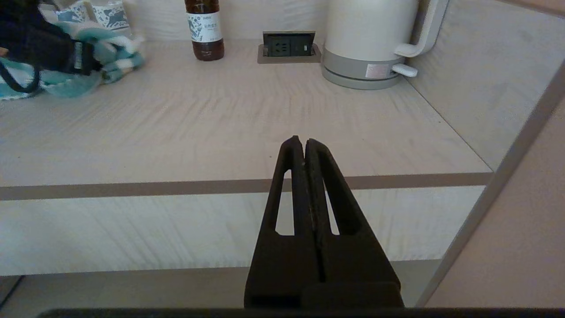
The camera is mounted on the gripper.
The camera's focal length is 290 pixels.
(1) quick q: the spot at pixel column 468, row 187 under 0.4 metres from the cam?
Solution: yes
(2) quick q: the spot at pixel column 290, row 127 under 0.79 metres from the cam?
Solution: yes
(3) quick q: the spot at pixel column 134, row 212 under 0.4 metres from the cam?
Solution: yes
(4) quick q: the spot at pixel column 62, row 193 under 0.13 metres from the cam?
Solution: no
